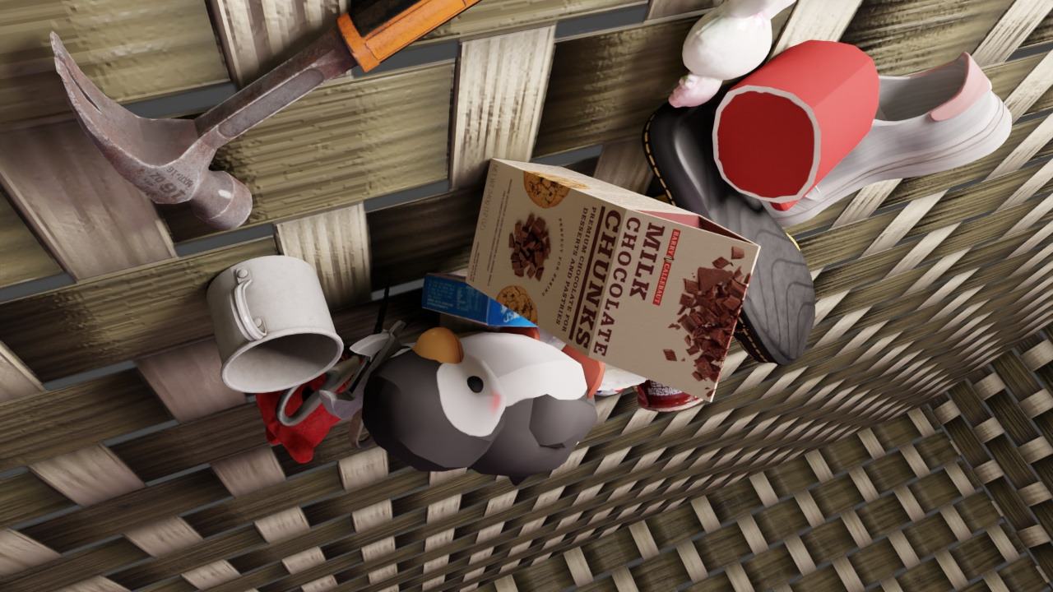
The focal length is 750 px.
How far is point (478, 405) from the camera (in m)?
0.524
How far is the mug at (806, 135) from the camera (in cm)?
54.8
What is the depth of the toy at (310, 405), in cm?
69.0
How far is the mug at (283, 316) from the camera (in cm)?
52.9
